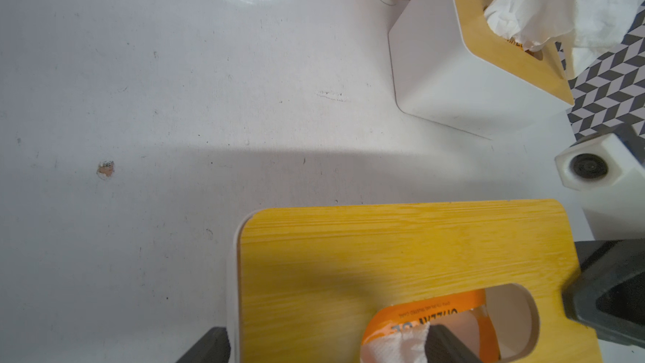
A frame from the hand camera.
[INFO] tool tip to the tissue paper at column 570, row 2: 0.342 meters
